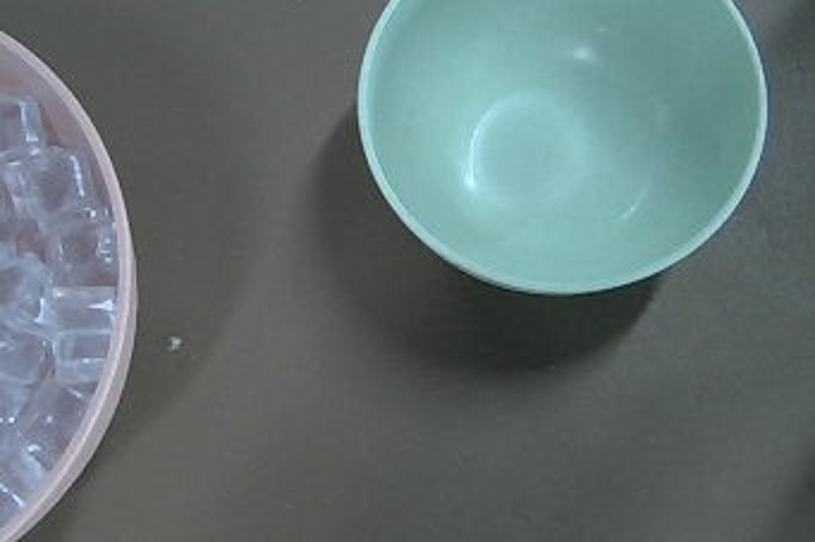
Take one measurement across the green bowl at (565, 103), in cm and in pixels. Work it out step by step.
Actual size ~ 13.4 cm
Edge pixels: (359, 105), (766, 105)
Size in pixels = 766 - 359 = 407 px
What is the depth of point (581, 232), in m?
0.403
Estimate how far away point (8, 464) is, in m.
0.346
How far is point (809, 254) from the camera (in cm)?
40.8
